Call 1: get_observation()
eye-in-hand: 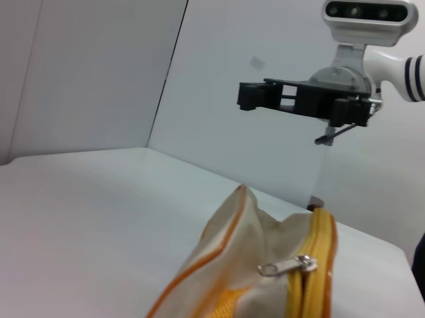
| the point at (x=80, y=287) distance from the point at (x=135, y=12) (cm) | 59.9 |
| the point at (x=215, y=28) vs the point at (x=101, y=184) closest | point at (x=101, y=184) |
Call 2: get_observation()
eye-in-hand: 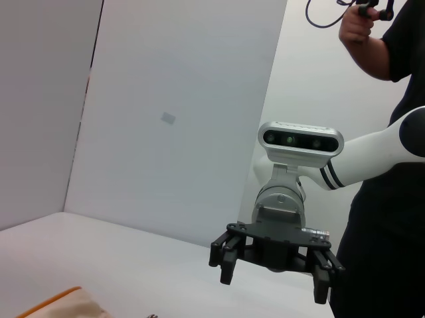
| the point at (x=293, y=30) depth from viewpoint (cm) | 180.0 |
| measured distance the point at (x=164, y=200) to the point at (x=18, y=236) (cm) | 31.6 |
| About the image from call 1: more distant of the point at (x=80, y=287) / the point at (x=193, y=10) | point at (x=193, y=10) |
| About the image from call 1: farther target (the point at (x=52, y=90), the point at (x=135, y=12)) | point at (x=135, y=12) |
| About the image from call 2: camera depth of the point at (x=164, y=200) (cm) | 93.9 |
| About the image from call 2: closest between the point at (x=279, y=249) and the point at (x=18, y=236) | point at (x=279, y=249) |
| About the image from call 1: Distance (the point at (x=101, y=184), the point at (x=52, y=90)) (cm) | 18.0 |
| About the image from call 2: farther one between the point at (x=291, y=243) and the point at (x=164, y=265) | point at (x=164, y=265) |
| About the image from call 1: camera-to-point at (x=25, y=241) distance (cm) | 39.4 |
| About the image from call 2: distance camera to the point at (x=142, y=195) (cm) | 94.8 |
